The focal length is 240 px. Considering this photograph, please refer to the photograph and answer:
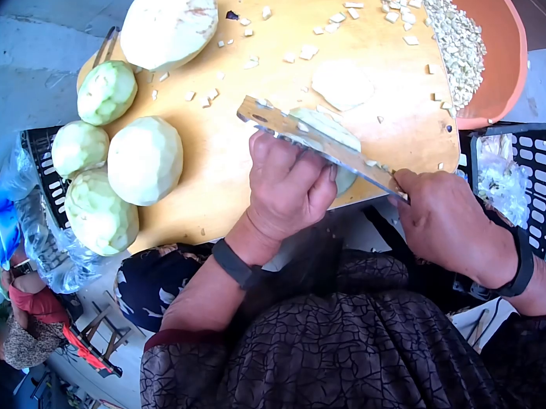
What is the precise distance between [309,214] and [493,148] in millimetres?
626

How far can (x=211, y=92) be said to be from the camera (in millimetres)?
291

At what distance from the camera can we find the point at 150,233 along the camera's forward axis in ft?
1.239

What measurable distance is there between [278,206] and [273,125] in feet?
0.264

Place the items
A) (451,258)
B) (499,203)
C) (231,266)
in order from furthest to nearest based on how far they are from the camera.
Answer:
(499,203)
(231,266)
(451,258)

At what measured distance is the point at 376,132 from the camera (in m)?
0.287

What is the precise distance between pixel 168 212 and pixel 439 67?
0.463m

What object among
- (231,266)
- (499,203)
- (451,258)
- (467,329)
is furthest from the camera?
(467,329)

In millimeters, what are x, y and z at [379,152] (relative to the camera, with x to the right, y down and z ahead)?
(142, -72, 295)

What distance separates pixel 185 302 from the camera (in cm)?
25.2

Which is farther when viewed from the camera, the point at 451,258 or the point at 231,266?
the point at 231,266

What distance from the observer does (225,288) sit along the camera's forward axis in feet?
0.847

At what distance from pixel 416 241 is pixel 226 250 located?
199 mm

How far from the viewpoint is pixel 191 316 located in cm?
24.5

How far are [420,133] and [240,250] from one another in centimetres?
28.6

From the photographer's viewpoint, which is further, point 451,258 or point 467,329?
point 467,329

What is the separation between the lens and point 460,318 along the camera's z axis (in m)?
0.731

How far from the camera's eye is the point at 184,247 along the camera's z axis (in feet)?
1.145

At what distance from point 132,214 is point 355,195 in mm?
326

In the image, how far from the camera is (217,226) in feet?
1.177

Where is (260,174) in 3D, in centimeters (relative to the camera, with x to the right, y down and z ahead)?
(-1.2, -2.7, 21.9)

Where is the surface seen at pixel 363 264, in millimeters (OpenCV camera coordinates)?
(131, 89, 327)
